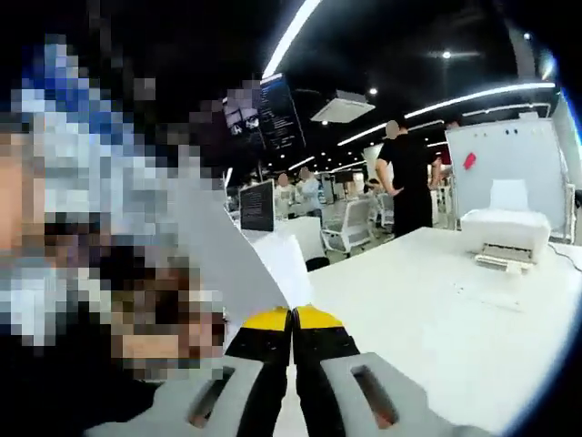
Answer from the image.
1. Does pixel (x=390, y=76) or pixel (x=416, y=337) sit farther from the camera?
Pixel (x=390, y=76).
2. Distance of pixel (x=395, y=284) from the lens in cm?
About 49.7 cm.
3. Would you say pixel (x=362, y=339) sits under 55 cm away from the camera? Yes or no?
Yes.
